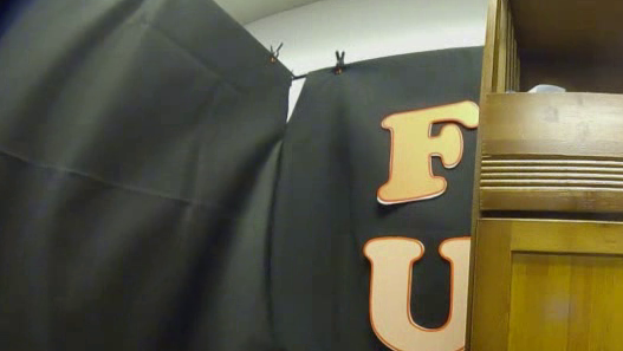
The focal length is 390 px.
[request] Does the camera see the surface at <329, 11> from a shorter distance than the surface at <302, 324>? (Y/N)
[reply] N
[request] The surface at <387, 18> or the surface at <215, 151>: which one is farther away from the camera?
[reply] The surface at <387, 18>
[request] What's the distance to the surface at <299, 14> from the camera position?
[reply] 60 inches
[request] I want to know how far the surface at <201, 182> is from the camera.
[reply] 34 inches
